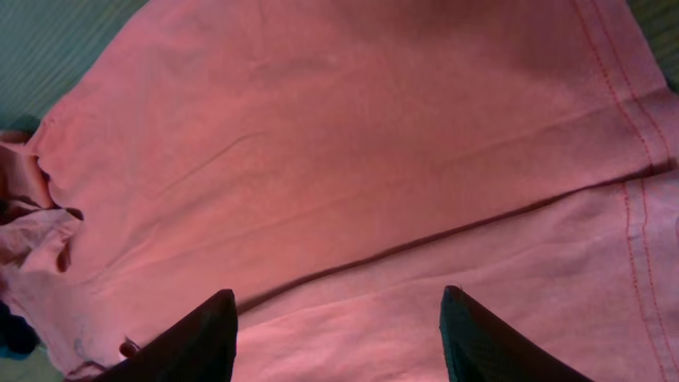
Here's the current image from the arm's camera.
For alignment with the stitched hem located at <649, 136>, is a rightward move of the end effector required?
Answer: yep
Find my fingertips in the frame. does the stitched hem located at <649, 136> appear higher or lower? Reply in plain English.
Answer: The stitched hem located at <649, 136> is higher in the frame.
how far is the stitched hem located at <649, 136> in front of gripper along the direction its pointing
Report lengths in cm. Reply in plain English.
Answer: 8 centimetres.
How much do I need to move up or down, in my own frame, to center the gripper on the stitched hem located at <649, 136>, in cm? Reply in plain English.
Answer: 3 centimetres up.
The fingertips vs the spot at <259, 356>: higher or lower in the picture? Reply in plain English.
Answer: In the picture, the fingertips appear higher than the spot at <259, 356>.
